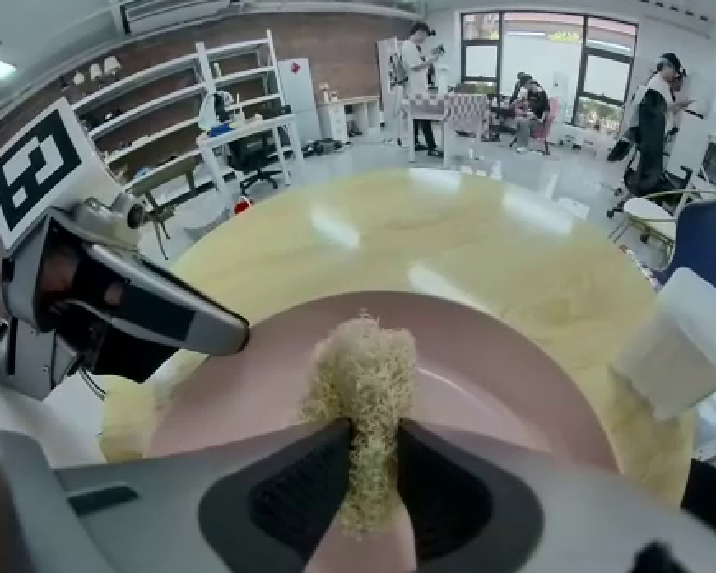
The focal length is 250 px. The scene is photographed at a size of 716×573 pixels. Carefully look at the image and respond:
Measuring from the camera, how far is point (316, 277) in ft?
0.81

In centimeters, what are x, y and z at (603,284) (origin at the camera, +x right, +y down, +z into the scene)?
(24.2, -0.6, 18.2)

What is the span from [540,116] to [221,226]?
15.152ft

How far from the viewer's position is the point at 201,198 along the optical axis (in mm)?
1739

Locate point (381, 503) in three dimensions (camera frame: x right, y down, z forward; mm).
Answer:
(10, 102, 93)

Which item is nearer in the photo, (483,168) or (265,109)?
(265,109)

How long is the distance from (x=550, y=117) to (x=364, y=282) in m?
4.76

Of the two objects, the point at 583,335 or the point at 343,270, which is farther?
the point at 343,270

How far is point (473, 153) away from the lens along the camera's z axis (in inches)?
126.91

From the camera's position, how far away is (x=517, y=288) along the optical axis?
195mm

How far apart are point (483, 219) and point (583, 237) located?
131 mm

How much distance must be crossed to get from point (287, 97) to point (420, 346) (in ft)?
15.45

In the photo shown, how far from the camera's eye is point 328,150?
394.8 centimetres

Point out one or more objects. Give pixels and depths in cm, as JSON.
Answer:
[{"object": "round wooden table", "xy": [534, 267], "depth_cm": 21.1}, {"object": "pink plate", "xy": [502, 374], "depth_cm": 13.9}]

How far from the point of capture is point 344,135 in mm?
4368

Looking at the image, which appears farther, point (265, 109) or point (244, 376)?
point (265, 109)

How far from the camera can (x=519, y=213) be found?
284 millimetres

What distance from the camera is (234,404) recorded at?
0.15 m
